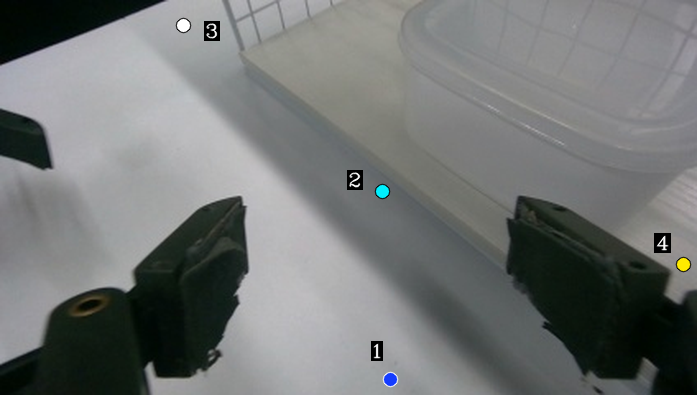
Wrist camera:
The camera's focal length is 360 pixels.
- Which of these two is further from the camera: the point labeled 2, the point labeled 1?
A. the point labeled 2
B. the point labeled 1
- A. the point labeled 2
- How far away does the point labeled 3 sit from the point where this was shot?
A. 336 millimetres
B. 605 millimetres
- A. 336 millimetres
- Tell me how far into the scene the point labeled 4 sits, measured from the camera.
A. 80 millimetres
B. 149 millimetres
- B. 149 millimetres
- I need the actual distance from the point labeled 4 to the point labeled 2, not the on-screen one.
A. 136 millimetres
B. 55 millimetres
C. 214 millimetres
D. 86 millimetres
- A. 136 millimetres
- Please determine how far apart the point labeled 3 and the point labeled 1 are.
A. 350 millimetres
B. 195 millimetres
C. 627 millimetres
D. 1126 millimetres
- A. 350 millimetres
